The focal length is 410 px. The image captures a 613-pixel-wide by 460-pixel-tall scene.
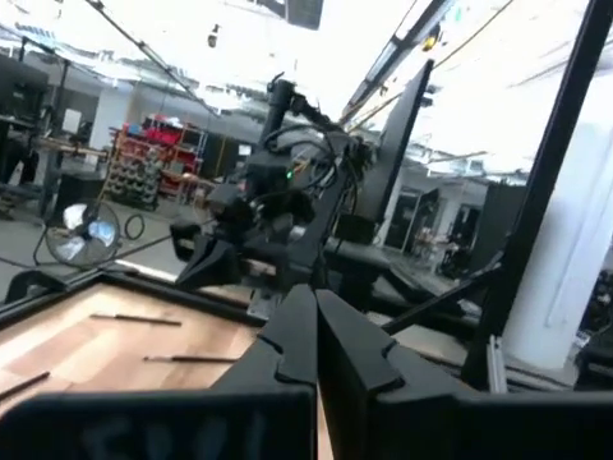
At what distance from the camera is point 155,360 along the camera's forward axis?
0.416 meters

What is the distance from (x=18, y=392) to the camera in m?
0.311

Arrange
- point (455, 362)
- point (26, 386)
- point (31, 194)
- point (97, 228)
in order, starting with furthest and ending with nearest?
point (31, 194), point (97, 228), point (455, 362), point (26, 386)

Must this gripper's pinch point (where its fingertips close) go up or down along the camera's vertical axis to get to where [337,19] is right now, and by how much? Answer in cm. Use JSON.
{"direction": "up", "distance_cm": 189.7}

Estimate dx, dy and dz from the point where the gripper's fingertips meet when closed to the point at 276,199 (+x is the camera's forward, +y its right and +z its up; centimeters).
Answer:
(40.6, -4.2, 5.7)

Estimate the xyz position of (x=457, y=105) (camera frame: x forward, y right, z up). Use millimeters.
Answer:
(3851, 1368, 1133)

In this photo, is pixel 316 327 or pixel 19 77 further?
pixel 19 77

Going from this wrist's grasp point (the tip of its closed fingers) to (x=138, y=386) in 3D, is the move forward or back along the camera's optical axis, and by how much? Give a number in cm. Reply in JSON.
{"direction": "forward", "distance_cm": 25.8}

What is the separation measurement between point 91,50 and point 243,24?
149.4cm

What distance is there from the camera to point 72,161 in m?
3.353

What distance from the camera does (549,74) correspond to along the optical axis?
12.069 ft

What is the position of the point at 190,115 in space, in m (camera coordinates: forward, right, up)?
(4.180, -1.191, 1.172)

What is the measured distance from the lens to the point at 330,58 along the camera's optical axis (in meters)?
3.878

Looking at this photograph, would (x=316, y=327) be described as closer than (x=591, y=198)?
Yes

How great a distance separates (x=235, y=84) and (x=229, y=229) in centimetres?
391.8

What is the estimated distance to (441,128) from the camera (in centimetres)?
392.6

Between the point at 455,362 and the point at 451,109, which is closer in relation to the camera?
the point at 455,362

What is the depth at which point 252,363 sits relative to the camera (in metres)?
0.065

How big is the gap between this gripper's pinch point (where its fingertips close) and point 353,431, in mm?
42

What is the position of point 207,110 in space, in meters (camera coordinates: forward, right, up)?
(4.155, -1.012, 1.214)

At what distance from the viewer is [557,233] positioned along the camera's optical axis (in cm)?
319.3

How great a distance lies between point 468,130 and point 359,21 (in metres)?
1.401

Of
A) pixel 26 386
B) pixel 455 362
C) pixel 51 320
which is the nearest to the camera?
pixel 26 386

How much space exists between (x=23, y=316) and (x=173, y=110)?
13.493 ft

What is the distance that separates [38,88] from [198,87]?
4.605ft

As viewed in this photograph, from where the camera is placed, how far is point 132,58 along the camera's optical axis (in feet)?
12.864

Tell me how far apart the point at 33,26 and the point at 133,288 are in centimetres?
426.8
